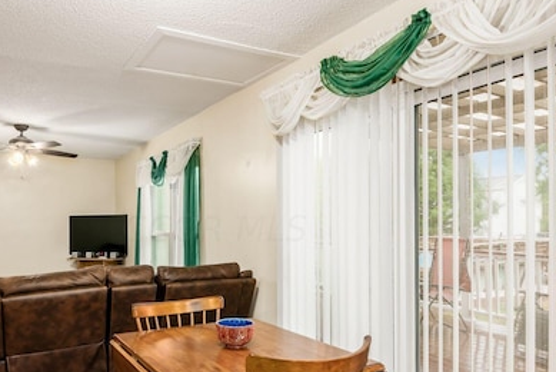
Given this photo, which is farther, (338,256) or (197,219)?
(197,219)

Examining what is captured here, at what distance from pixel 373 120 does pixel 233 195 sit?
1.77 meters

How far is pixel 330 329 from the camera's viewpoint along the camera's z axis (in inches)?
112

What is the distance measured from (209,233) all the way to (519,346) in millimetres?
3047

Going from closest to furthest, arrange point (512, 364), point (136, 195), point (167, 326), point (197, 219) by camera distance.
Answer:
point (512, 364)
point (167, 326)
point (197, 219)
point (136, 195)

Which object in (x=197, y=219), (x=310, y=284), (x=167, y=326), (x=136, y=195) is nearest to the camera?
(x=167, y=326)

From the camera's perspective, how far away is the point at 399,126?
8.21 ft

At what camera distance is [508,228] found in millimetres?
1995

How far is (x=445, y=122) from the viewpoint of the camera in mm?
2321

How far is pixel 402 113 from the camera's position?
8.22ft

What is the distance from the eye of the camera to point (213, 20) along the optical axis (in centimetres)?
267

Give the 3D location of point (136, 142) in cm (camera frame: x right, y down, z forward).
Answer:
(-204, -62, 599)

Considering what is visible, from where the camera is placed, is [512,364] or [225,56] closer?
[512,364]

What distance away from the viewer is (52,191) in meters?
6.70

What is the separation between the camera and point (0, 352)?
99.3 inches

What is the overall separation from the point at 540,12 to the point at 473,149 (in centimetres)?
58

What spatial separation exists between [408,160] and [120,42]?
1976 millimetres

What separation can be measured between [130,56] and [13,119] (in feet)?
7.72

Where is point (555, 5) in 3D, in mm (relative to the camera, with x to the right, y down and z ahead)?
(1008, -658, 1844)

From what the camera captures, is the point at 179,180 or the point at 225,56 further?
the point at 179,180

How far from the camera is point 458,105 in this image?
89.0 inches

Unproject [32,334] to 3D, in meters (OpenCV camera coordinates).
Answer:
(-1.65, 0.99, 2.59)

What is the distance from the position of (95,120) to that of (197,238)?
1.82 m
